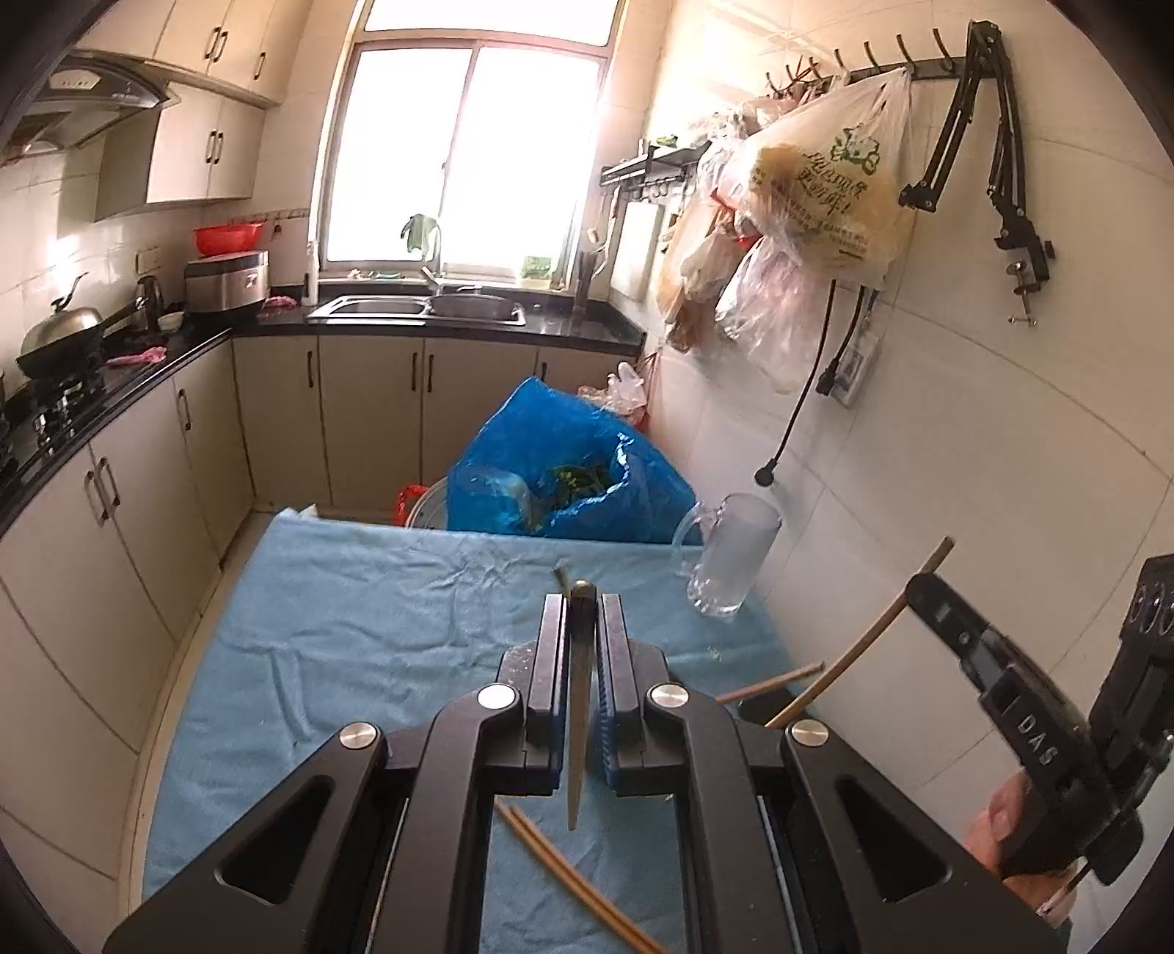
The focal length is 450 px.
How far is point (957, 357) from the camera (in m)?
0.387
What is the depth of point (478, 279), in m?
1.804
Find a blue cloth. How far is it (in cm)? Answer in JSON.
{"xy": [352, 630], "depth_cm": 43.6}
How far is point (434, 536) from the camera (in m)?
0.599
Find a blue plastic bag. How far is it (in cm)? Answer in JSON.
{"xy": [573, 470], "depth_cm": 92.6}
